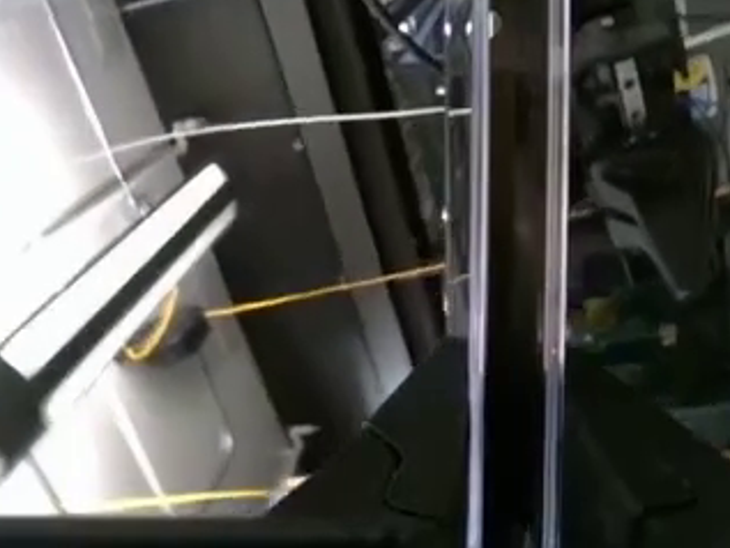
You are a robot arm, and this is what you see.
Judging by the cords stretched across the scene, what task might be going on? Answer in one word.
Cabling

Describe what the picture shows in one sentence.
A tilted close-up view shows white and yellow-orange cords stretched across grey and black panels, with a clear-edged vertical strip in front and dark, cluttered equipment on the right.

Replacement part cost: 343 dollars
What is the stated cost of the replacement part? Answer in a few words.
343 dollars

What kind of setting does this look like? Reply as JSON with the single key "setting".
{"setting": "cluttered indoor workspace with equipment"}

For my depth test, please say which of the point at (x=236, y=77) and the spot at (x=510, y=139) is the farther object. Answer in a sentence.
Comparing the spot at (x=510, y=139) and the point at (x=236, y=77), the more distant object is the point at (x=236, y=77).

